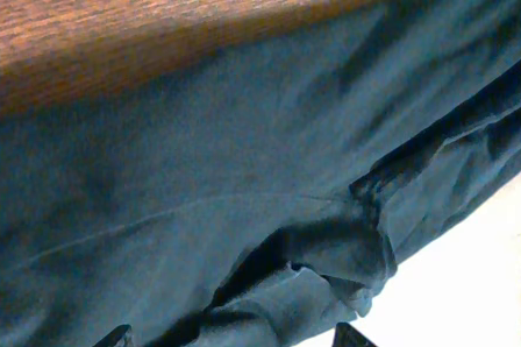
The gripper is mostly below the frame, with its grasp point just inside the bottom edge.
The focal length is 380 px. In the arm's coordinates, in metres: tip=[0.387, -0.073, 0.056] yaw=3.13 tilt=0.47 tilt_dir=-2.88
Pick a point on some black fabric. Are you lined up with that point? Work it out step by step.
Black fabric: at (201, 210)
Spot straight below the gripper: (167, 252)
Offset right in the picture ~ 0.015 m
Offset up in the picture ~ 0.014 m
Picture right, in the arm's axes = (cos(yaw), sin(yaw)) = (cos(3.13), sin(3.13)) = (-1.000, 0.012)
Picture up, in the arm's axes = (-sin(yaw), cos(yaw)) = (-0.012, -1.000)
Move = offset right * picture right + offset up * picture up = 0.015 * (-1.000, 0.012) + 0.014 * (-0.012, -1.000) = (-0.015, -0.014) m
New position = tip + move = (0.387, -0.073) + (-0.015, -0.014) = (0.372, -0.087) m
Distance to move = sqrt((-0.015)**2 + (-0.014)**2) = 0.021 m
Lined up (within 0.02 m)? 0.021 >= 0.02, so no
